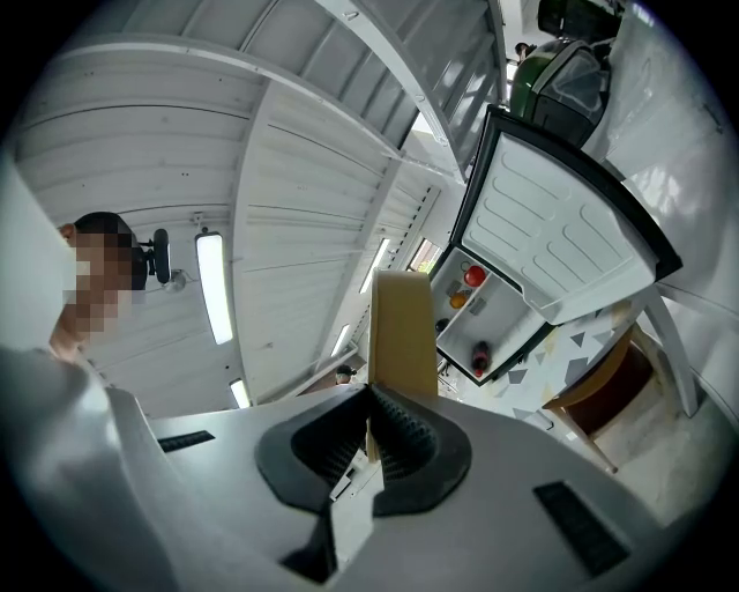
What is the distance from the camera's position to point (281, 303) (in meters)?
2.364

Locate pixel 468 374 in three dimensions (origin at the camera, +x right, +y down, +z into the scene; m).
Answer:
(0.402, 0.322, 0.631)

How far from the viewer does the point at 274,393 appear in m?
3.633

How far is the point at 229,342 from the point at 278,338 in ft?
3.003

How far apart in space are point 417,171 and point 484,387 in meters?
3.463

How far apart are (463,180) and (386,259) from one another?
345.1 centimetres

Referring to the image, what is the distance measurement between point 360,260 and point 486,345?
8.175 ft

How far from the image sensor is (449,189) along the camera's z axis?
3.307 meters

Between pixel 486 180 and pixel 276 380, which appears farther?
pixel 276 380

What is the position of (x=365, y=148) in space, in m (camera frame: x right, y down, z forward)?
(-0.063, -1.807, 1.770)

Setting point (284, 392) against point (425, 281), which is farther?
point (284, 392)

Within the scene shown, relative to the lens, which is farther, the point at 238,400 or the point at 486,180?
the point at 238,400

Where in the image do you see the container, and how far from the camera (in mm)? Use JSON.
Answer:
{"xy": [401, 330], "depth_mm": 119}

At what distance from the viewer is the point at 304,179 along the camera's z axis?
5.015 ft

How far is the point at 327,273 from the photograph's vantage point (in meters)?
2.801

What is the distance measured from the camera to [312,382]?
4.386m

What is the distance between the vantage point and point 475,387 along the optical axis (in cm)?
71.4

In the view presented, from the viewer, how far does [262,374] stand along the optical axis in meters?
2.958
